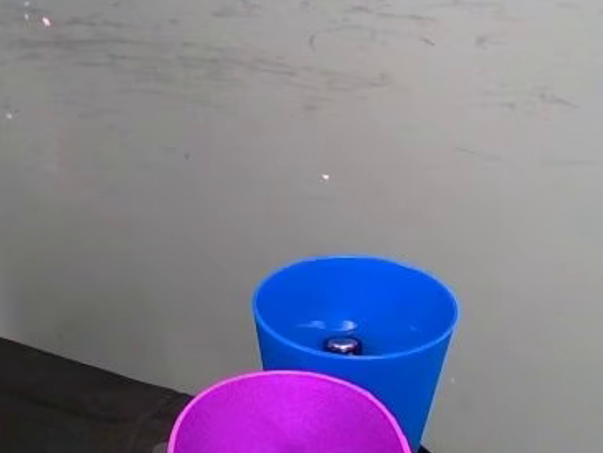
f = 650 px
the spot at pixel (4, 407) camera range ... 40.8 cm
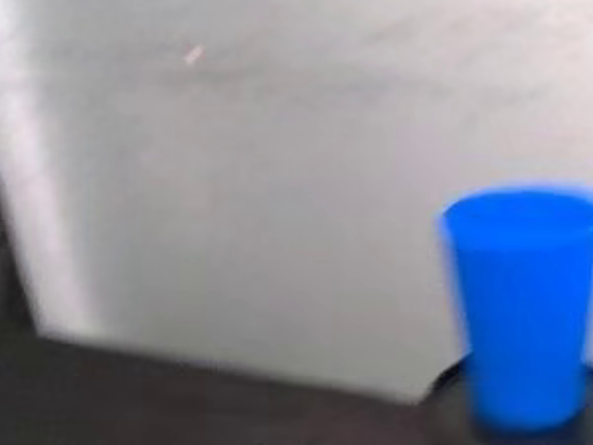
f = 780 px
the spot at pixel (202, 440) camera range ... 48.6 cm
